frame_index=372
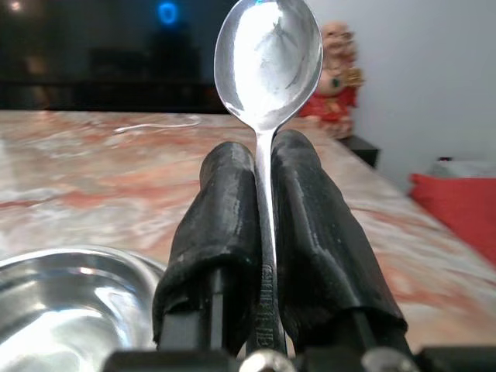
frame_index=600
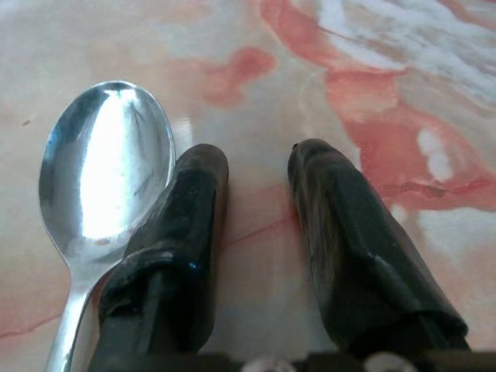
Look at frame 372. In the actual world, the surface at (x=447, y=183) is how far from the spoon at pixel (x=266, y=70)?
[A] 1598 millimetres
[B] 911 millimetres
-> [B] 911 millimetres
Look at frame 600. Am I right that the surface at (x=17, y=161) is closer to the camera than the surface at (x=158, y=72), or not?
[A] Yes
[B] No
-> [A] Yes
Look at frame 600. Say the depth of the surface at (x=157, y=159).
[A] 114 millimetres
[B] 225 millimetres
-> [A] 114 millimetres
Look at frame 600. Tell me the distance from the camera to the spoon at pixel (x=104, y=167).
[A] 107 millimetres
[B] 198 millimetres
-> [A] 107 millimetres
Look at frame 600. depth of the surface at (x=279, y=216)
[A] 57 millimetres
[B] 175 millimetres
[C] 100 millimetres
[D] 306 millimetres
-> [C] 100 millimetres
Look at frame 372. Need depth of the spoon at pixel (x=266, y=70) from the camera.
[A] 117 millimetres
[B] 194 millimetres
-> [A] 117 millimetres
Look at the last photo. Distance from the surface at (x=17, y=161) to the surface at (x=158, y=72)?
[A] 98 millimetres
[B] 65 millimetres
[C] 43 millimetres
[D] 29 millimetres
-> [B] 65 millimetres
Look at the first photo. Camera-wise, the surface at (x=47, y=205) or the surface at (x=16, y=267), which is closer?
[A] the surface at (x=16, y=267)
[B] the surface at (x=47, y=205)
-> [A] the surface at (x=16, y=267)
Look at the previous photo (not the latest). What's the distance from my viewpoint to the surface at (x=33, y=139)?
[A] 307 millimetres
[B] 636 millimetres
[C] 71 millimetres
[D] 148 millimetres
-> [B] 636 millimetres
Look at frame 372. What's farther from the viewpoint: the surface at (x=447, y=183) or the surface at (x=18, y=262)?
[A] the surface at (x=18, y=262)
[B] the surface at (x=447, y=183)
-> [B] the surface at (x=447, y=183)
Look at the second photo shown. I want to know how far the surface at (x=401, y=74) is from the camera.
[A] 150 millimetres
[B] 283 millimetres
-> [A] 150 millimetres
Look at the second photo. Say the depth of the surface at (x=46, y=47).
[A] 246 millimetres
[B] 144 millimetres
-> [B] 144 millimetres
